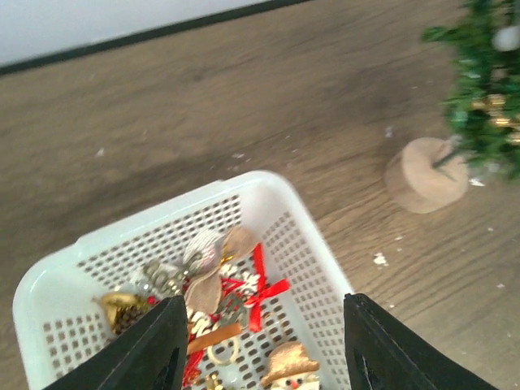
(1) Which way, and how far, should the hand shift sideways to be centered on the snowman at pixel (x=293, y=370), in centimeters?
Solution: Close to 3.2 centimeters to the right.
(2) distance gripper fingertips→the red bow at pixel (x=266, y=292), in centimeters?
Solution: Approximately 28.8 centimeters.
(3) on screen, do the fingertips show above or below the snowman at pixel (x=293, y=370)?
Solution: In the picture, the fingertips are above the snowman at pixel (x=293, y=370).
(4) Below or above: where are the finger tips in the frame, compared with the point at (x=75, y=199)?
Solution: The finger tips appear below the point at (x=75, y=199) in the frame.
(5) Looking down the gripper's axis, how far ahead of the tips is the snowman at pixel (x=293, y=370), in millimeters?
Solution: 159 millimeters in the pointing direction.
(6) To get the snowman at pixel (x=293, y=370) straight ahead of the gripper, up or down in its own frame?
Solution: For pointing at the snowman at pixel (x=293, y=370), the required vertical shift in the end effector's frame is down.
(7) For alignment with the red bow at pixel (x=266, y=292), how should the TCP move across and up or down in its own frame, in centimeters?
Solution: Shift 0.2 centimeters to the right and 18.5 centimeters down.
